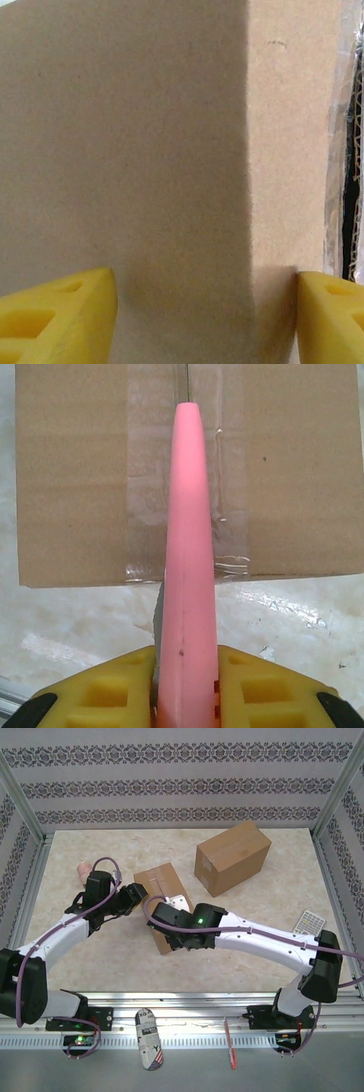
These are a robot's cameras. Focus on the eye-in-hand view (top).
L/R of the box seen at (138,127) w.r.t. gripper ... left
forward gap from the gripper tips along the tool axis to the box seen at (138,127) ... 0.009 m
